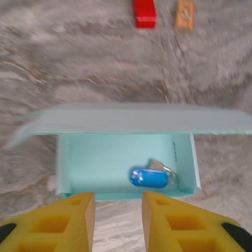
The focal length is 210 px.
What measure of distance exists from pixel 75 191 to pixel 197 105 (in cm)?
21.3

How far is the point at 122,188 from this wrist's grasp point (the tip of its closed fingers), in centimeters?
16.9

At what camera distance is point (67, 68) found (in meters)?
0.30

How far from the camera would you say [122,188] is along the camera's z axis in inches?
10.11

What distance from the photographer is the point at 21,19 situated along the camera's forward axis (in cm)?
31.5

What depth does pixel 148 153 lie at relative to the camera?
27.6cm

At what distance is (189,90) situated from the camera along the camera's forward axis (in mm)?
322

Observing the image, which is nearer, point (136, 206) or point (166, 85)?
point (136, 206)

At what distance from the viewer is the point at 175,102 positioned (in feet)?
1.02

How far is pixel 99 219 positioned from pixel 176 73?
0.24 meters

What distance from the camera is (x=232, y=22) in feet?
1.26

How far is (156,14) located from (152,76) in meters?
0.11

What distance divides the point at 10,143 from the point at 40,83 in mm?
92

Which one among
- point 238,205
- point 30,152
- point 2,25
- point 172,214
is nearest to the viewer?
point 172,214

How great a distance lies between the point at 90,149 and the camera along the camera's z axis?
0.875 ft

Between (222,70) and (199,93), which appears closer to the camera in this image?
(199,93)

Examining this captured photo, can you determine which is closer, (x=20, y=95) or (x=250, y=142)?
(x=20, y=95)

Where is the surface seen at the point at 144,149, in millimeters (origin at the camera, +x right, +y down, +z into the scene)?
(25, 32, 277)

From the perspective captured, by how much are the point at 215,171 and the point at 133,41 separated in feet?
0.76

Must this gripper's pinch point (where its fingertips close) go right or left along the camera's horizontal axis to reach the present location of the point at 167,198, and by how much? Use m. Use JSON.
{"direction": "right", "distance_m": 0.020}

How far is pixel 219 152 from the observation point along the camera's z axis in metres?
0.30

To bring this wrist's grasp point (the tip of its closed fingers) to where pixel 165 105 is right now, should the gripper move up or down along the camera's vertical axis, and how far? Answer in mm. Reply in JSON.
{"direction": "up", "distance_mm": 65}

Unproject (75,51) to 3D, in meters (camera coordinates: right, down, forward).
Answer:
(-0.077, -0.115, 0.313)

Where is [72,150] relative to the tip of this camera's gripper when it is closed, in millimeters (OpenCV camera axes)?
(-66, -4, 170)

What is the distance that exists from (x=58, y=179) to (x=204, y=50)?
30.8 cm

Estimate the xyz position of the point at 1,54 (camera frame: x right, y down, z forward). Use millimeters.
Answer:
(-182, -105, 291)

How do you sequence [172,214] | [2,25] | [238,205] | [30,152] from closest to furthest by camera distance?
[172,214] < [30,152] < [238,205] < [2,25]
